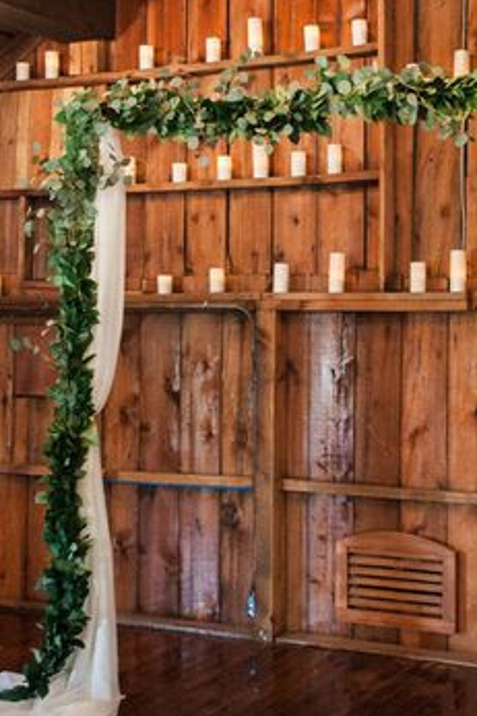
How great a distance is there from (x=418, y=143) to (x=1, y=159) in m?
2.44

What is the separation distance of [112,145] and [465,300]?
1637 millimetres

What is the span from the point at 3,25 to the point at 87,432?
7.32 feet

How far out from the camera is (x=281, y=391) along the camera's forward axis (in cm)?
562

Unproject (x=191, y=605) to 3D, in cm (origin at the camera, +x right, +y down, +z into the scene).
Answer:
(-23, 122, 588)

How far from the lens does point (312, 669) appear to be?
201 inches

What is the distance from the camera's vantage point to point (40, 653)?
14.9ft

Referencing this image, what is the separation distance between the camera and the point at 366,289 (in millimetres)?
5458

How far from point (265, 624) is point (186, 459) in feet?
2.95

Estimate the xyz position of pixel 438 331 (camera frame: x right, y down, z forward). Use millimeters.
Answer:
(913, -124, 5280)

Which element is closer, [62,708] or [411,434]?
[62,708]

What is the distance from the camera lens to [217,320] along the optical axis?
19.1 ft

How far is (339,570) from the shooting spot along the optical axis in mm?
5483

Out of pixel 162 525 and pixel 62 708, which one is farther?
pixel 162 525

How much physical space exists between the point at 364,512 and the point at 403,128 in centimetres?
179

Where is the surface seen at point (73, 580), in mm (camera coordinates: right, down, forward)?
(-617, 835, 4518)

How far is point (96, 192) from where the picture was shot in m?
4.62

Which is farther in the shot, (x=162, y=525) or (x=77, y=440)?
(x=162, y=525)

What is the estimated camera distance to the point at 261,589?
5.59 m

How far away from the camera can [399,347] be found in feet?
17.7

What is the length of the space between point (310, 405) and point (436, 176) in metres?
1.24
